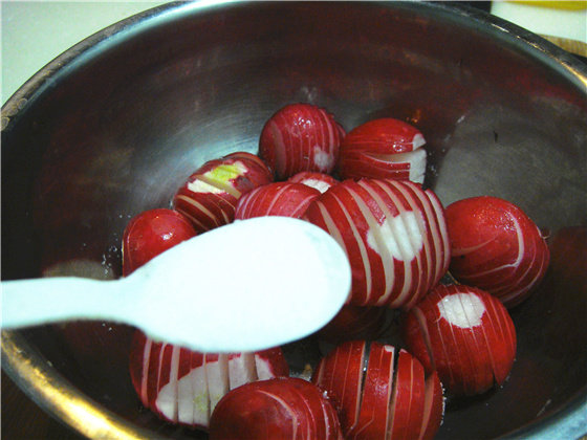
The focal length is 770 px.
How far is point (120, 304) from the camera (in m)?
0.146
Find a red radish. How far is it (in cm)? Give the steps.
Pixel: (193, 378)
Endpoints: (132, 382), (287, 372)
Apparent size = √((287 − 132)² + (382 − 372)²) = 155 px
Actual size ≈ 3.7 cm
Depth = focal length × actual size / apparent size = 770 × 3.7 / 155 = 18.4 cm
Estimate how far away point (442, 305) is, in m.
0.196
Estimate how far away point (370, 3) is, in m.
0.239
